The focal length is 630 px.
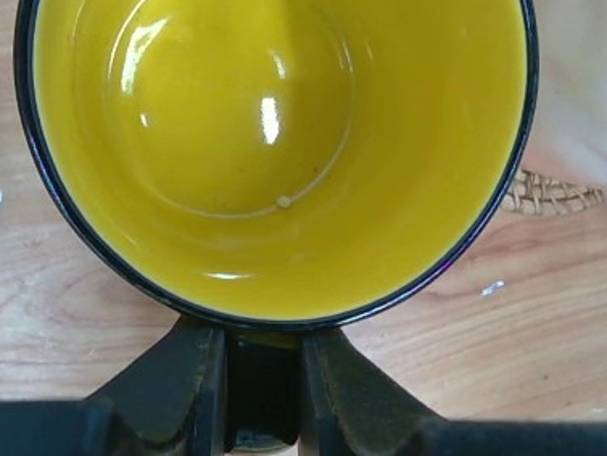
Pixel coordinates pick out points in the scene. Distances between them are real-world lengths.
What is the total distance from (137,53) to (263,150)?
0.128ft

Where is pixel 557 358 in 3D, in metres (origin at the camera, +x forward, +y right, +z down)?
(0.234, 0.093, 0.048)

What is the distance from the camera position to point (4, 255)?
182mm

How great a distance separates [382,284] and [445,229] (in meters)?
0.016

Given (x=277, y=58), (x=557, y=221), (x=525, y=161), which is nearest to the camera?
(x=277, y=58)

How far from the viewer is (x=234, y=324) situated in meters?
0.104

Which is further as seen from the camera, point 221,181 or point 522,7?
point 221,181

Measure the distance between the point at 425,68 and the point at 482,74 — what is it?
0.017 m

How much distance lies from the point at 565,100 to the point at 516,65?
0.051 meters

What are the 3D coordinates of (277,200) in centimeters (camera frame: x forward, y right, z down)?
(16.2, -0.7, -0.7)

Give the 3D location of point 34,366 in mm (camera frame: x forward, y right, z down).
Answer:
(187, -82, 42)

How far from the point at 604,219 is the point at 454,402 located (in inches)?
3.39

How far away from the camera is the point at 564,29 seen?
5.92 inches

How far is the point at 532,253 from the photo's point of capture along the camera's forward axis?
22.8 centimetres

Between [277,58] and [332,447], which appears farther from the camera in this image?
[277,58]

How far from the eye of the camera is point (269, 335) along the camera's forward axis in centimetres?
11.5

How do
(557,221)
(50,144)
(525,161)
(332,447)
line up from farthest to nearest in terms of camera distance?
(557,221), (525,161), (50,144), (332,447)

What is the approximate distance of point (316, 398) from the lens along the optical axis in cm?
8.8

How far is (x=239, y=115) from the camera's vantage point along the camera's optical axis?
0.518 ft

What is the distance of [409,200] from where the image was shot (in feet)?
0.428

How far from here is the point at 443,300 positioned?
22.0cm

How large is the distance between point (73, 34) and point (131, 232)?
0.120 ft

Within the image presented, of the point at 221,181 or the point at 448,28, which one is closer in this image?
the point at 448,28
